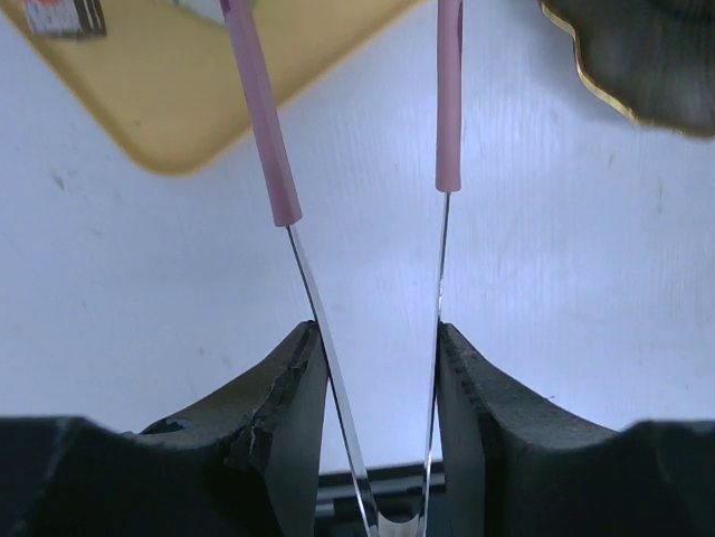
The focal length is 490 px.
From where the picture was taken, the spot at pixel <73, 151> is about 313 mm away.
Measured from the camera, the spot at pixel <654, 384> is 362 mm away.
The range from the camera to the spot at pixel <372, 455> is 389 mm.
